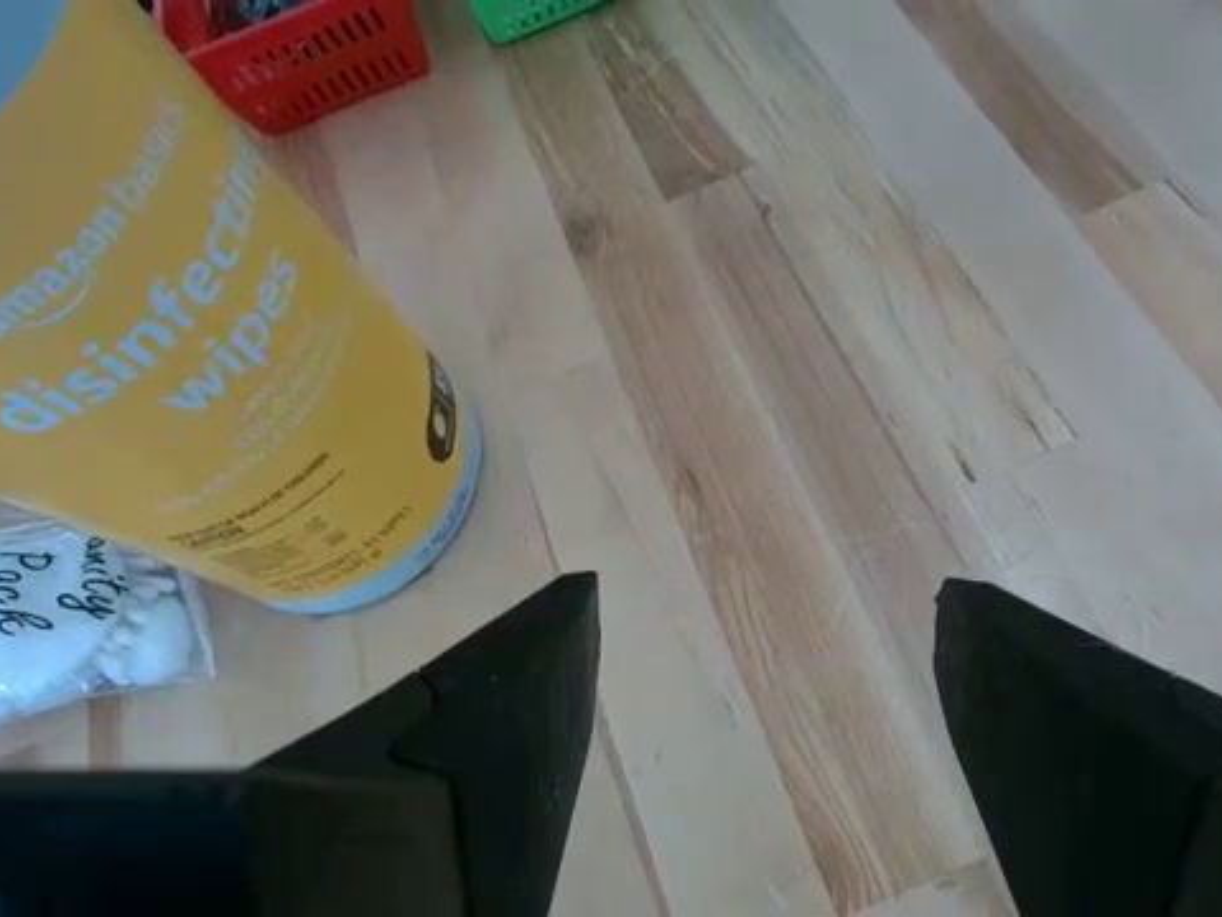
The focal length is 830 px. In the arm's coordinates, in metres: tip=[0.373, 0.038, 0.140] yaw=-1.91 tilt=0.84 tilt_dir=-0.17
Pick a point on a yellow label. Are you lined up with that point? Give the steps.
Yellow label: pixel (154, 368)
Spot straight below the gripper: (823, 752)
Error right in the image ≈ -0.127 m
Error up in the image ≈ 0.063 m
Image right, in the arm's axes = (cos(yaw), sin(yaw)) = (cos(-1.91), sin(-1.91)) = (-0.333, -0.943)
Image up, in the arm's axes = (-sin(yaw), cos(yaw)) = (0.943, -0.333)
Move = error right × image right + error up × image up = -0.127 × (-0.333, -0.943) + 0.063 × (0.943, -0.333) = (0.102, 0.099) m
Target = tip + move = (0.373, 0.038) + (0.102, 0.099) = (0.475, 0.137) m
Length of the move = √(0.102² + 0.099²) = 0.142 m
Lined up (within 0.02 m)? 0.142 ≥ 0.02, so no
